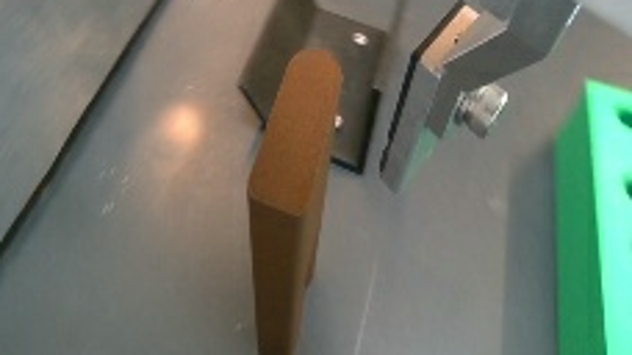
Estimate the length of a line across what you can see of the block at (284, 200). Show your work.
Real size: about 15.0 cm
Edges: (263, 354), (306, 52)
Size in the image = sqrt((306 - 263)^2 + (354 - 52)^2) = 305 px
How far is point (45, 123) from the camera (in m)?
0.336
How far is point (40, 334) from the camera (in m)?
0.286
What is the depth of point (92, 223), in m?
0.322
